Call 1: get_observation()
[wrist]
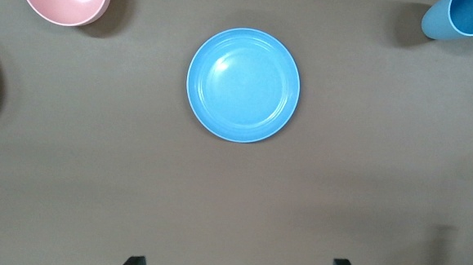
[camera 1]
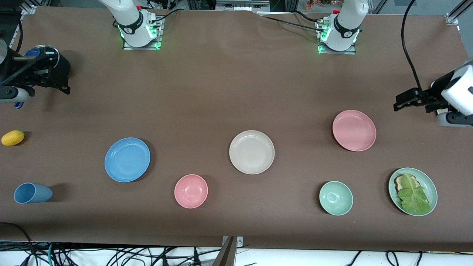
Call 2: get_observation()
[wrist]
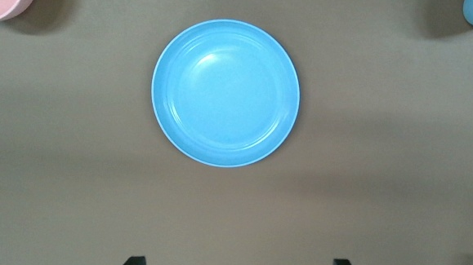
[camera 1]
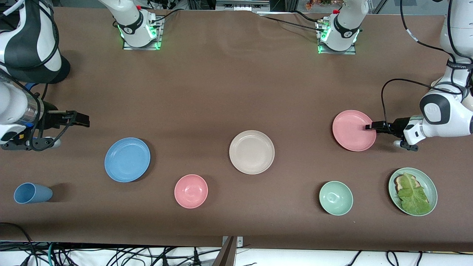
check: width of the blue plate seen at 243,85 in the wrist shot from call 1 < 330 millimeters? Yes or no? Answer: yes
